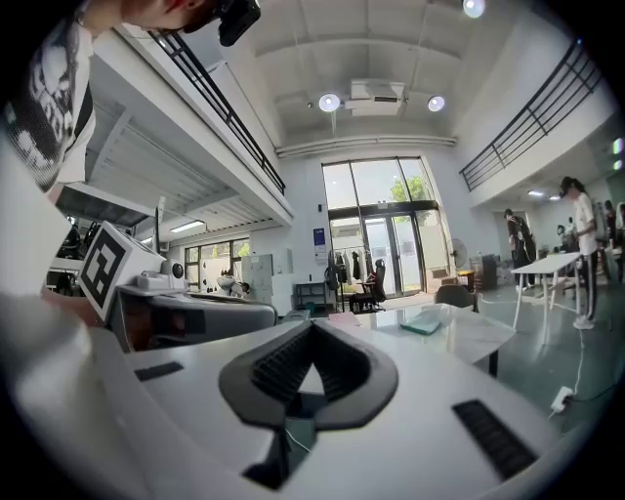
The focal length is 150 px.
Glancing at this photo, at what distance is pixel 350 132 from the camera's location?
12.618ft

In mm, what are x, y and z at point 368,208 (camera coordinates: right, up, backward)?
(1609, 1097, -3997)

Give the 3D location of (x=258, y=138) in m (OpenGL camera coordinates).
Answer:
(-1.313, 2.638, -2.985)

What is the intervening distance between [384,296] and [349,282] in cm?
99.3

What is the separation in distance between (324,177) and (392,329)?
14.884ft

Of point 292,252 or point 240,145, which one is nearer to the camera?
point 240,145

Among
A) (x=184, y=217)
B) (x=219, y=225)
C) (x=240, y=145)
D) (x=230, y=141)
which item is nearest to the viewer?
(x=230, y=141)

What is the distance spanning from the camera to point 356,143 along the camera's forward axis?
378.9 centimetres

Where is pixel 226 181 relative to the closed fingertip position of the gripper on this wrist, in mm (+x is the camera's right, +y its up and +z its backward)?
(-1179, 956, -1654)

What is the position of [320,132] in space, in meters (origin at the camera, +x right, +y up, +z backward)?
(0.268, 3.667, -4.022)

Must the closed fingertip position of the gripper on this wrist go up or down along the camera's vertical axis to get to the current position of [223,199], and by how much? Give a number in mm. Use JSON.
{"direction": "up", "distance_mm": 870}

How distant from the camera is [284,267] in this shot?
11.705 feet

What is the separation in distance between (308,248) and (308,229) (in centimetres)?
53.5

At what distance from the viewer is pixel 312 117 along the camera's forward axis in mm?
3605

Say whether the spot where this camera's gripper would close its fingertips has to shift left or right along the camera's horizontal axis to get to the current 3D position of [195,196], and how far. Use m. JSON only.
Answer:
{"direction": "left", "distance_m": 2.221}

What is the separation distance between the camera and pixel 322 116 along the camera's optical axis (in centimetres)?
358.3

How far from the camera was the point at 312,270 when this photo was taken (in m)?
3.76

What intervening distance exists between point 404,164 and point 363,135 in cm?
169.0

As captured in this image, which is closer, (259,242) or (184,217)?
(184,217)

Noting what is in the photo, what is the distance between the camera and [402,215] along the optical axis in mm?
3860

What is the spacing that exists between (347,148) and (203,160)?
164.25 inches

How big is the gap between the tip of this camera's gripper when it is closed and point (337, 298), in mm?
3705

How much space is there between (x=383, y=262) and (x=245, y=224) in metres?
3.83

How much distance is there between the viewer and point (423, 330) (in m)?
0.50

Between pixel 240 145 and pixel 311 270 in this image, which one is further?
pixel 311 270

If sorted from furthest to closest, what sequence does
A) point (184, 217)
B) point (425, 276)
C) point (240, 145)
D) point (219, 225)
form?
point (219, 225), point (425, 276), point (184, 217), point (240, 145)

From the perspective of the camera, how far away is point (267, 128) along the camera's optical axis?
130.51 inches
